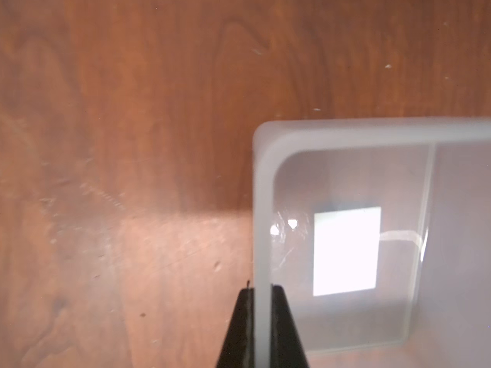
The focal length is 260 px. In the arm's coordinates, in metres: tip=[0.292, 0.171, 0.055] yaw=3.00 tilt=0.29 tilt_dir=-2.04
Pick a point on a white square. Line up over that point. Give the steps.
White square: pixel (347, 230)
Spot straight below the gripper: (255, 242)
Gap right in the image ≈ 0.049 m
Gap up in the image ≈ 0.005 m
Image right, in the arm's axes = (cos(yaw), sin(yaw)) = (cos(3.00), sin(3.00)) = (-0.990, 0.141)
Image up, in the arm's axes = (-sin(yaw), cos(yaw)) = (-0.141, -0.990)
Move = gap right × image right + gap up × image up = 0.049 × (-0.990, 0.141) + 0.005 × (-0.141, -0.990) = (-0.049, 0.002) m
New position = tip + move = (0.292, 0.171) + (-0.049, 0.002) = (0.243, 0.173) m
Length of the move = √((-0.049)² + 0.002²) = 0.049 m
Lined up before the move (within 0.02 m)? 0.049 ≥ 0.02, so no
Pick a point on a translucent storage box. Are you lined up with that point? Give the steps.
Translucent storage box: pixel (378, 245)
Spot straight below the gripper: (255, 242)
Gap right in the image ≈ 0.067 m
Gap up in the image ≈ -0.004 m
Image right, in the arm's axes = (cos(yaw), sin(yaw)) = (cos(3.00), sin(3.00)) = (-0.990, 0.141)
Image up, in the arm's axes = (-sin(yaw), cos(yaw)) = (-0.141, -0.990)
Move = gap right × image right + gap up × image up = 0.067 × (-0.990, 0.141) + (-0.004) × (-0.141, -0.990) = (-0.066, 0.013) m
New position = tip + move = (0.292, 0.171) + (-0.066, 0.013) = (0.226, 0.184) m
Length of the move = √((-0.066)² + 0.013²) = 0.067 m
Lined up (within 0.02 m)? 0.067 ≥ 0.02, so no
